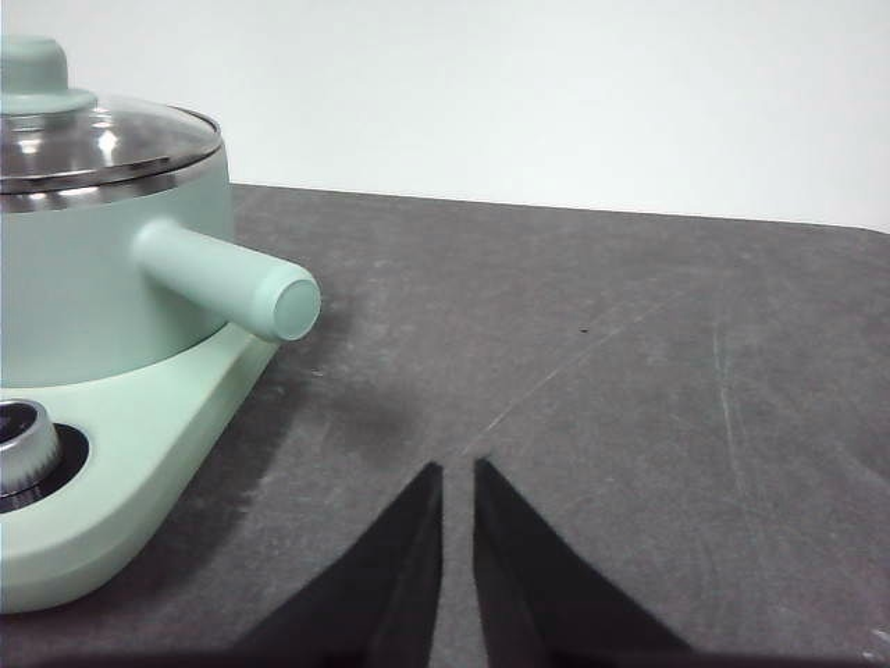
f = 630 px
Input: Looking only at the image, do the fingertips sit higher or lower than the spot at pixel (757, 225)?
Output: Lower
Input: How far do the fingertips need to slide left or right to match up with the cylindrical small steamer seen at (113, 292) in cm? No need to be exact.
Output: Left: 15cm
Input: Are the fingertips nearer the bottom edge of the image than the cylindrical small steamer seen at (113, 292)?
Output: Yes
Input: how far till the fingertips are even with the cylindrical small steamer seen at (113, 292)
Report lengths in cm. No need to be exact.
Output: 15cm
